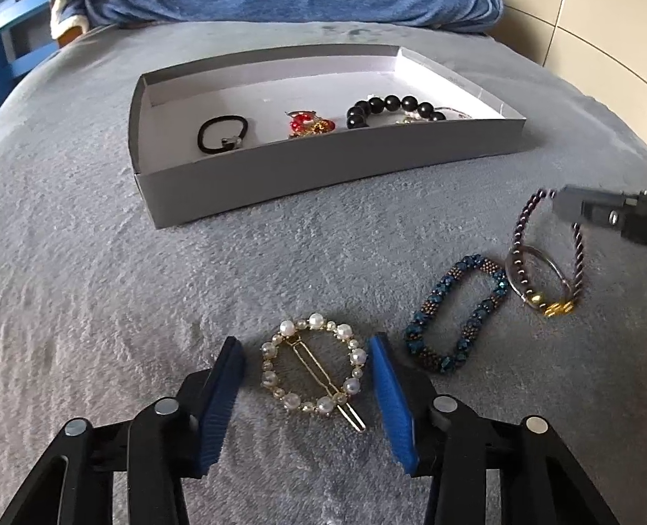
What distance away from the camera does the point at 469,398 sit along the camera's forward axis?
11.1 centimetres

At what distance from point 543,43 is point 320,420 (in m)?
1.797

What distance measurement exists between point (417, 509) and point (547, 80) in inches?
34.88

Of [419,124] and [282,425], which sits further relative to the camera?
[419,124]

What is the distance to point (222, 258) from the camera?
0.145 m

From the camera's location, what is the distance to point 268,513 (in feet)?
0.262

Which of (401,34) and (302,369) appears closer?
(302,369)

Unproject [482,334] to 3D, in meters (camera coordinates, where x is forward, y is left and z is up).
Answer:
(0.130, -0.072, -0.032)

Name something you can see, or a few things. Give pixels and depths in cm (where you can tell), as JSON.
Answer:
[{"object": "blue beaded bracelet", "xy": [457, 313]}, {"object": "black bead bracelet", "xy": [392, 104]}, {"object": "round pearl hair clip", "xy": [314, 370], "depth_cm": 11.6}, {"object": "black hair tie", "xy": [222, 134]}, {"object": "grey tray", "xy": [308, 181], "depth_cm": 17.2}]

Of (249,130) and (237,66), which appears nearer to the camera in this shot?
(249,130)

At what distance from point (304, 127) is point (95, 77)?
0.382m

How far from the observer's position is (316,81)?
0.294 m

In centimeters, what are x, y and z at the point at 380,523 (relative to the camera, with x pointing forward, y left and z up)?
(8.0, -2.0, -8.6)

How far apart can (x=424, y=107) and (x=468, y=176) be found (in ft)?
0.245

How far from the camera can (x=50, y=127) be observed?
8.85 inches

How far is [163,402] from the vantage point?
7.3 cm

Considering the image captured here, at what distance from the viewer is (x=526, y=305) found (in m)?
0.141

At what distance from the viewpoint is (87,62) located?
0.371 m
